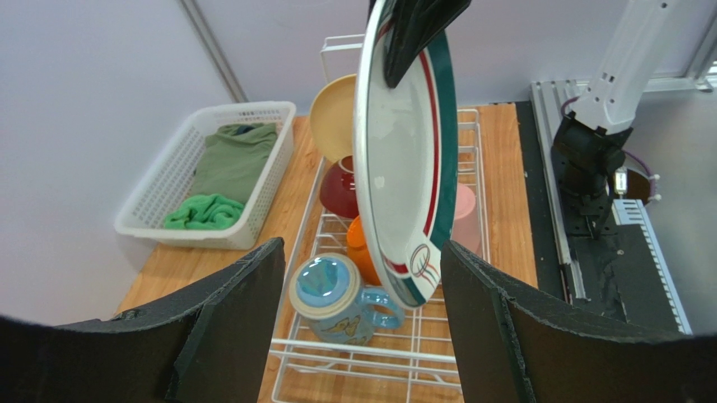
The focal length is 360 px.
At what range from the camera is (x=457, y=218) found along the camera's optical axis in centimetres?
41.3

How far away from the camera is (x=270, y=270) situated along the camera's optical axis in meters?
0.13

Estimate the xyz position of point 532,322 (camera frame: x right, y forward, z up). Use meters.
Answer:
(0.033, 0.070, -0.023)

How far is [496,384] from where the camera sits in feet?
0.28

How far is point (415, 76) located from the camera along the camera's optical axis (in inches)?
10.07

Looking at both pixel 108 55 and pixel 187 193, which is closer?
pixel 108 55

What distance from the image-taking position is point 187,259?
2.253 ft

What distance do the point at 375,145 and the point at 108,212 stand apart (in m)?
0.62

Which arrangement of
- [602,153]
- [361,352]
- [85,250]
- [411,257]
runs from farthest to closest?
1. [85,250]
2. [602,153]
3. [361,352]
4. [411,257]

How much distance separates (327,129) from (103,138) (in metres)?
0.39

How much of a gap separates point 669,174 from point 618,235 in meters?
0.16

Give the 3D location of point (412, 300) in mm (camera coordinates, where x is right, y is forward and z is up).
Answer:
(29, 216, -57)

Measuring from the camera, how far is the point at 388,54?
20.6 cm

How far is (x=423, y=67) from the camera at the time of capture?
0.26 m

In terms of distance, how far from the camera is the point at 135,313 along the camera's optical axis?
76mm

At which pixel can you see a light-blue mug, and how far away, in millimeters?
(333, 298), 397 millimeters

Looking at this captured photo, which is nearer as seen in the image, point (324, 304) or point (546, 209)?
point (324, 304)
